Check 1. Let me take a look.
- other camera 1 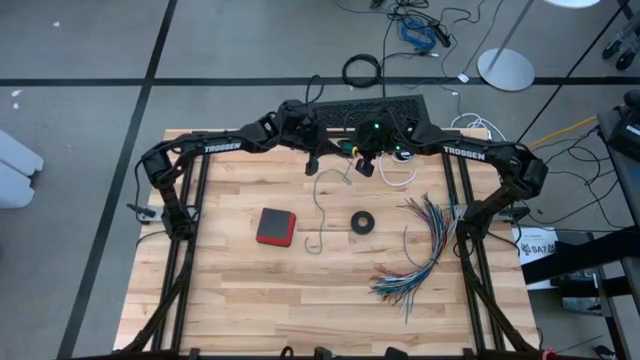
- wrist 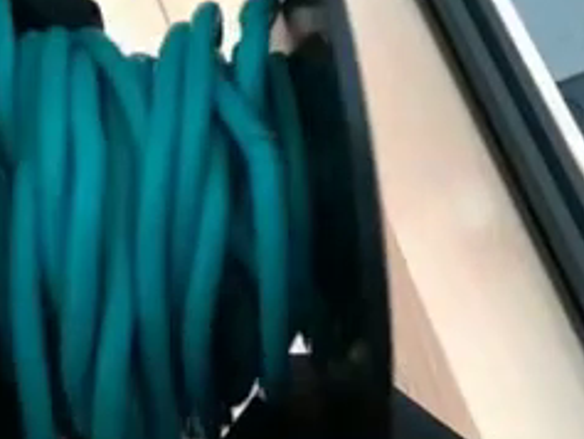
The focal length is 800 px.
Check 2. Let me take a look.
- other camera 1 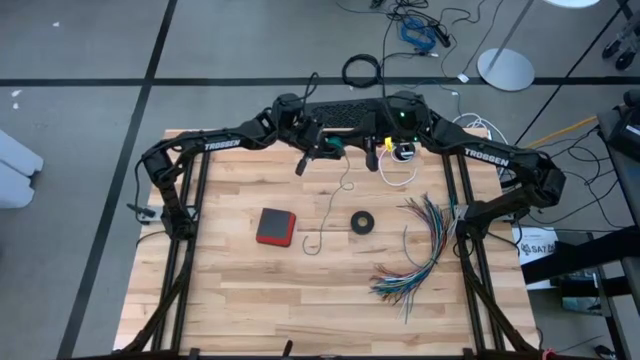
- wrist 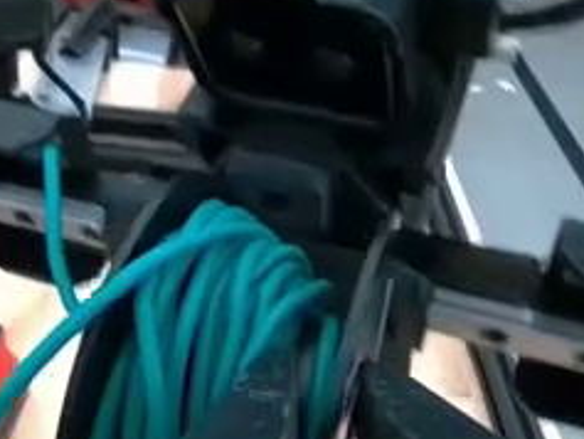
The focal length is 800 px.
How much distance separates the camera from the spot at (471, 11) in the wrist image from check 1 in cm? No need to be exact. 33 cm
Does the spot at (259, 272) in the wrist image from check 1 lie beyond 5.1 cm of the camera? yes
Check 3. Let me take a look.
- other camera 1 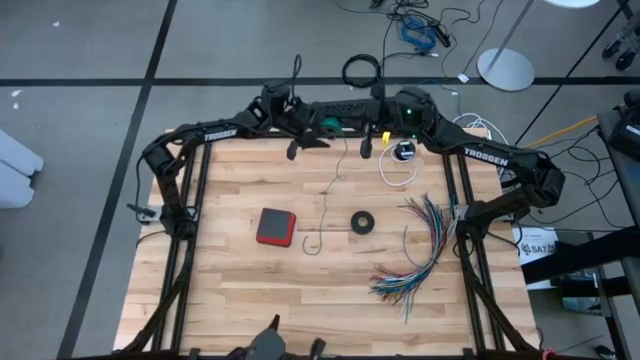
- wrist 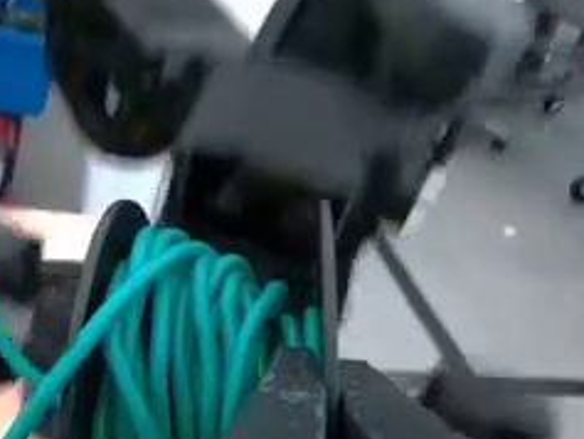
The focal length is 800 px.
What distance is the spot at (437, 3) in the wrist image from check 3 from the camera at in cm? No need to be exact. 23 cm
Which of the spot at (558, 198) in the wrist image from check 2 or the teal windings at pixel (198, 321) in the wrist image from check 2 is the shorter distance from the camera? the teal windings at pixel (198, 321) in the wrist image from check 2
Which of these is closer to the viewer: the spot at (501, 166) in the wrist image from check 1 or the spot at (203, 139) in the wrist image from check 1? the spot at (203, 139) in the wrist image from check 1
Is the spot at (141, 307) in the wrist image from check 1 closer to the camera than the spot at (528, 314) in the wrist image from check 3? yes
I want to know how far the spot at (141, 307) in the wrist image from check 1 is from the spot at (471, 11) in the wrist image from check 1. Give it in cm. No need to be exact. 28 cm
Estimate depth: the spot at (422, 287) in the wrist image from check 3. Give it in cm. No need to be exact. 243 cm
